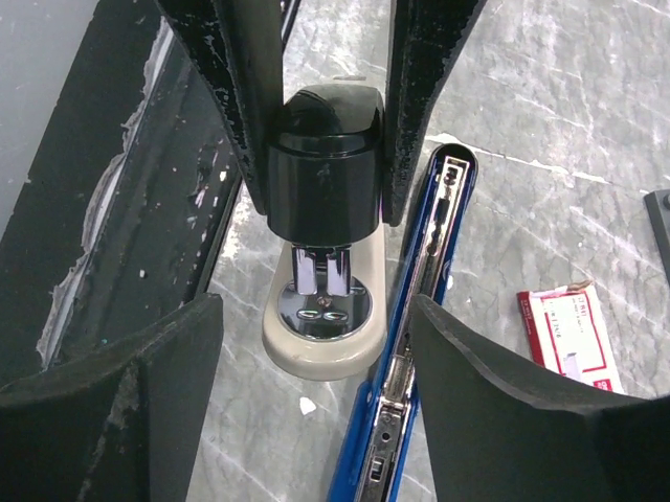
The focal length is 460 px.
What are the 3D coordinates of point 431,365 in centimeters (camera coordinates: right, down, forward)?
(2.4, 2.8, 11.2)

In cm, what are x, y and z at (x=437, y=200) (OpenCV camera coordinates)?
(5.5, -2.7, 24.6)

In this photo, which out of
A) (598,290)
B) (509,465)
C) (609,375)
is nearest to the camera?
(509,465)

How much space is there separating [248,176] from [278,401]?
0.173 m

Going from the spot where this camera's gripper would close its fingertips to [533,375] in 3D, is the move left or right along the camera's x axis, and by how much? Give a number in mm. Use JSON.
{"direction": "right", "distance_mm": 43}

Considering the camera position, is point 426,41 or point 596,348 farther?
point 596,348

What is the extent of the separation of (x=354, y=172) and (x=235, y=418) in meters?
0.196

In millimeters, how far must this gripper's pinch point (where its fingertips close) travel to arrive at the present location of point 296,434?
128

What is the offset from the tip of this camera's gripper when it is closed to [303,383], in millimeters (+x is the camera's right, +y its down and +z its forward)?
(-11, 55, 103)

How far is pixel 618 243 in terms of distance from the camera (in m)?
0.269

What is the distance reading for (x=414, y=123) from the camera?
93 mm

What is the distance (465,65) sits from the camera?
11.48 inches

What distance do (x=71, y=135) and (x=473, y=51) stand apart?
259 millimetres

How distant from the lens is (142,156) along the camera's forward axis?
275 millimetres

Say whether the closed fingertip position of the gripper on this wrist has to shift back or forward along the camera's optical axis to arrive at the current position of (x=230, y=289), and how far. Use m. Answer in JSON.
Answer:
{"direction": "forward", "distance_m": 0.113}

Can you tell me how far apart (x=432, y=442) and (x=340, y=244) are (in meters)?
0.054

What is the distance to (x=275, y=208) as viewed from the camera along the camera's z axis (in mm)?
105

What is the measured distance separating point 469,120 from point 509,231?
0.242ft

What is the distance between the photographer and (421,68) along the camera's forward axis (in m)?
0.083

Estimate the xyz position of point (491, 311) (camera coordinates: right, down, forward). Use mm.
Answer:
(89, 34, 261)

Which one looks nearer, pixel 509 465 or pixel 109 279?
pixel 509 465

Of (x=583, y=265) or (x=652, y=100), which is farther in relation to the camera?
(x=652, y=100)

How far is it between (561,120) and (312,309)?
241 millimetres

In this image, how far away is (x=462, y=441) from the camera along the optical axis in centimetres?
8.7

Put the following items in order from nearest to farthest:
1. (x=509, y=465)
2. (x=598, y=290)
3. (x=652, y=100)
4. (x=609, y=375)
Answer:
(x=509, y=465) → (x=609, y=375) → (x=598, y=290) → (x=652, y=100)

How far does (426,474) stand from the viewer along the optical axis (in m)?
0.243

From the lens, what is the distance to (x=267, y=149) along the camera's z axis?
100 millimetres
